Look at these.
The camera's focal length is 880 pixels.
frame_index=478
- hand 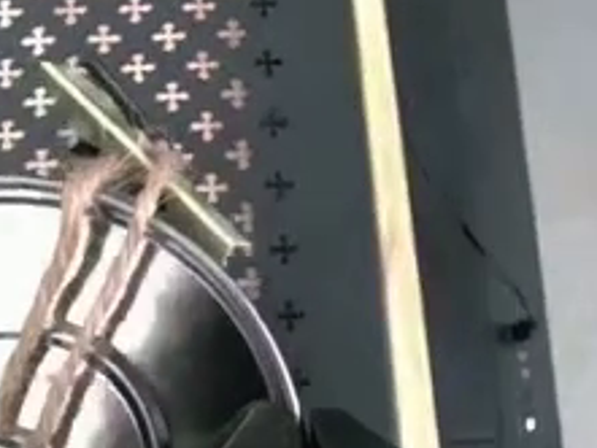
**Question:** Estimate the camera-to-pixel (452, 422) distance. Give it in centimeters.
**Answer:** 70.8

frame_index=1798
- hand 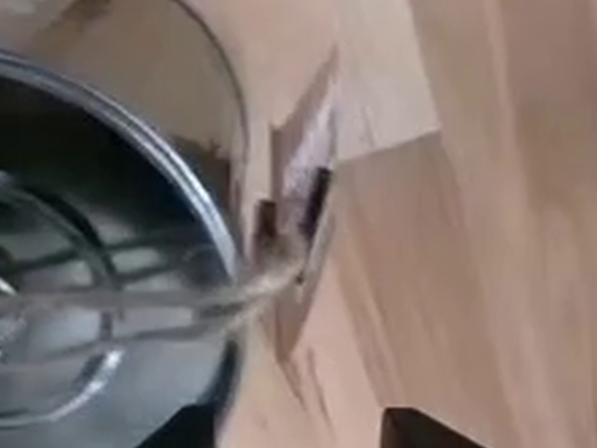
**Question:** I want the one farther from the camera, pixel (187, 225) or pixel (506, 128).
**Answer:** pixel (506, 128)

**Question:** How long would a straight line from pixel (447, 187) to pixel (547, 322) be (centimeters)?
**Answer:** 4.3

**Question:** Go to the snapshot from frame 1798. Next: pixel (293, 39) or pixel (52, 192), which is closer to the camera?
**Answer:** pixel (52, 192)

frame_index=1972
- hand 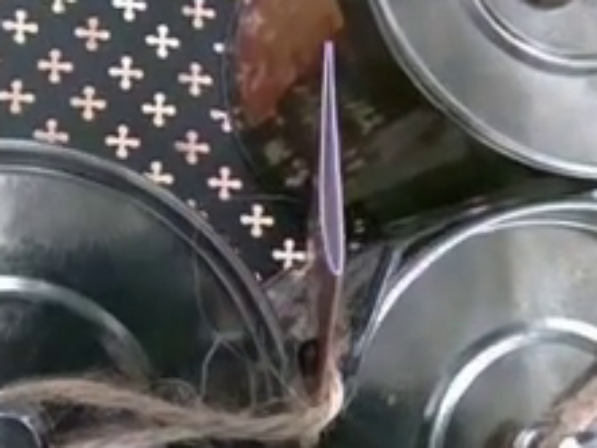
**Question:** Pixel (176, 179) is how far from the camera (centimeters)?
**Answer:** 19.8

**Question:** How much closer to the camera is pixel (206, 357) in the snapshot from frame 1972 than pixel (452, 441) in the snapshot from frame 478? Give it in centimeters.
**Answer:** 55.5

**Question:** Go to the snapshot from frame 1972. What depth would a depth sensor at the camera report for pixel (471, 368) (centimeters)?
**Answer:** 11.8

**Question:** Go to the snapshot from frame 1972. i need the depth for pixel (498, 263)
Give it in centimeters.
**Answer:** 12.0

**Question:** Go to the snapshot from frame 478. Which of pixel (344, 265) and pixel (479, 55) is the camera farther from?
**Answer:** pixel (479, 55)

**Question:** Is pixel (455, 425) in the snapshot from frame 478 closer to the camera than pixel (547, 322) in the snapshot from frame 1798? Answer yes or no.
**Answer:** no

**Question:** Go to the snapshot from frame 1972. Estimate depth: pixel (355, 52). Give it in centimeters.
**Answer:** 13.2

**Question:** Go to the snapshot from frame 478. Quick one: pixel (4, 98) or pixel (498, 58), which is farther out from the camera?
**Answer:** pixel (498, 58)

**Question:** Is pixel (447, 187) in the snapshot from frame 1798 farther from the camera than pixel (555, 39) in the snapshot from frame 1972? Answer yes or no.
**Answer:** yes

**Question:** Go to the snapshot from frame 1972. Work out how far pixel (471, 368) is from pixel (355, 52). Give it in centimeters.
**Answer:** 4.9

